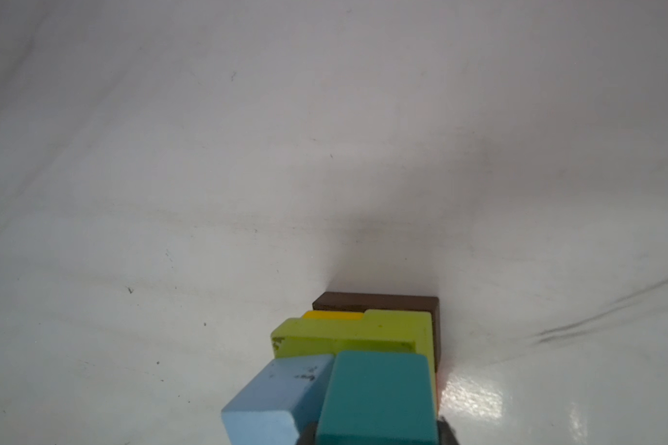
[request] After rotating the image 360 degrees, does the light-blue cube at x=266, y=416 appear to the left of the teal cube at x=376, y=430?
[reply] yes
[request] If the gripper were lined up over the teal cube at x=376, y=430 but meant to reach the light-blue cube at x=266, y=416, which way should it shift in the image, right or left?
[reply] left
